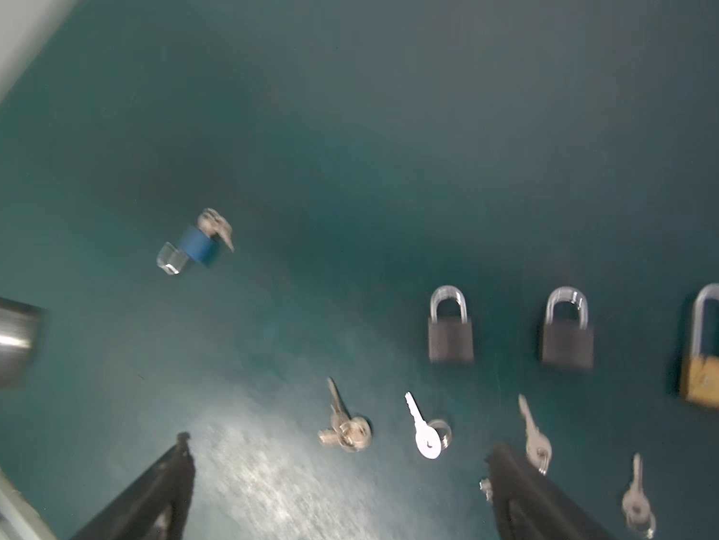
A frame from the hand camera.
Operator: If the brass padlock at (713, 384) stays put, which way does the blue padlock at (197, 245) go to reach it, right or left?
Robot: right
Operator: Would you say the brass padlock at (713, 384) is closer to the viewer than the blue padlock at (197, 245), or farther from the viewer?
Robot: closer
